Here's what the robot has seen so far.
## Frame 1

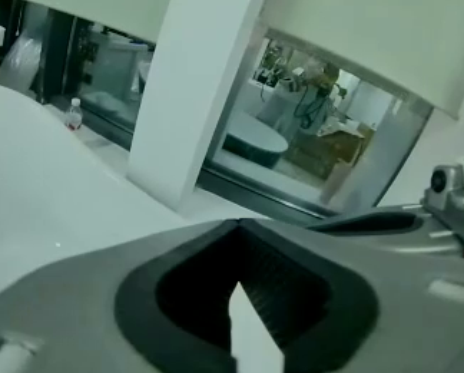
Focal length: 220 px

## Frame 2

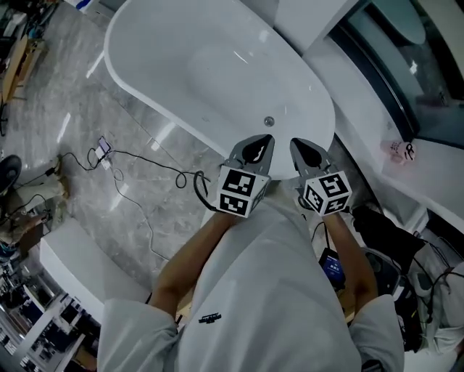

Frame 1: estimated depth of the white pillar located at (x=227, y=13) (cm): 40.5
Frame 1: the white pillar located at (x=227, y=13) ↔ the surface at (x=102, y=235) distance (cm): 83.5
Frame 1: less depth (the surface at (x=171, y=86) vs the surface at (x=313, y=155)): surface at (x=171, y=86)
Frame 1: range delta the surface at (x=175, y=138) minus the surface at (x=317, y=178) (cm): -40.7
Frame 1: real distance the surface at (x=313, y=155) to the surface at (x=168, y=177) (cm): 64.6
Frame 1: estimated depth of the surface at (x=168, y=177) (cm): 68.5
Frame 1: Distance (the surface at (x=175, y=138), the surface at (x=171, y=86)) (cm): 15.0
